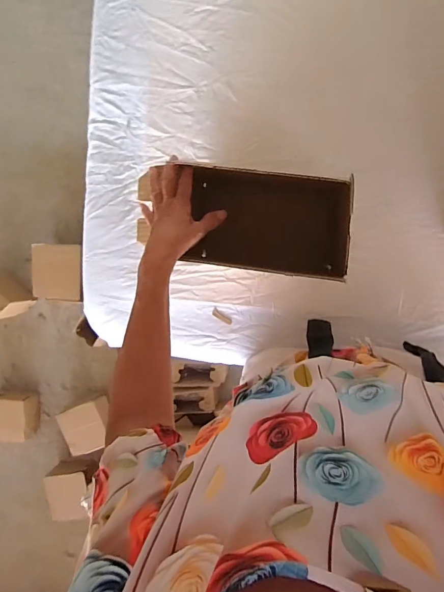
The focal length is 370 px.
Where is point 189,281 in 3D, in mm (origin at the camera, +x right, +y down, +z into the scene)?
(-60, -27, 696)

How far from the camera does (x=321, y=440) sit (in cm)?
25.4

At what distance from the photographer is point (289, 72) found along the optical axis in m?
0.638

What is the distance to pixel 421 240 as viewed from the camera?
627mm

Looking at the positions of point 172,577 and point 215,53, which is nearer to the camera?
point 172,577

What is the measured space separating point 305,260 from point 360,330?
153mm

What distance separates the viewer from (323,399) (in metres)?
0.292

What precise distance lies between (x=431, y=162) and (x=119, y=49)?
58.5cm

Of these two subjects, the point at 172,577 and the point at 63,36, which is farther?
the point at 63,36

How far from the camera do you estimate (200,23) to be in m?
0.655

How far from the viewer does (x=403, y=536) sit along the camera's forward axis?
0.610 ft

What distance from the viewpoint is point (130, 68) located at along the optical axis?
68.9 centimetres

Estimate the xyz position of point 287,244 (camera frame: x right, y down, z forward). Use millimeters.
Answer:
(116, -91, 661)

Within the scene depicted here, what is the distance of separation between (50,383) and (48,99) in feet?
3.711

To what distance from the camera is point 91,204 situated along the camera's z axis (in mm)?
731

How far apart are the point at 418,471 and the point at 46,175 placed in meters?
1.523

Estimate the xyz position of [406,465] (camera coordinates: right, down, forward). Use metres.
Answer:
(0.111, 0.102, 0.225)

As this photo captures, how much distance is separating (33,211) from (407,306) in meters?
1.357

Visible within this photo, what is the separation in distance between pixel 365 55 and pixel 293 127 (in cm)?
15.0

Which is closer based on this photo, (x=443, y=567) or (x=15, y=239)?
(x=443, y=567)

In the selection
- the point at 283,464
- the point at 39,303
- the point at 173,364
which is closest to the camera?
the point at 283,464

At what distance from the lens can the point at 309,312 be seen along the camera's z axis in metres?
0.665

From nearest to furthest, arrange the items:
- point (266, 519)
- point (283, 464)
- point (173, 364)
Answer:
point (266, 519), point (283, 464), point (173, 364)
